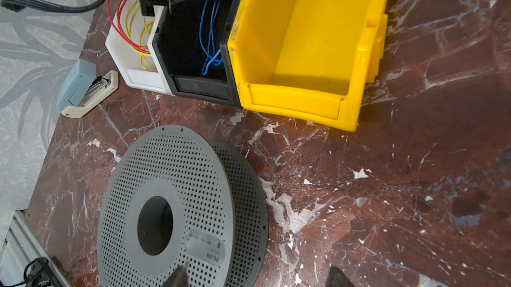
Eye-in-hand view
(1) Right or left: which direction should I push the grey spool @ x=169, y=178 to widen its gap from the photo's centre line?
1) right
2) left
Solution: 2
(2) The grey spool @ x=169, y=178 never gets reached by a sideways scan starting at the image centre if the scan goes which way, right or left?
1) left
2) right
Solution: 2
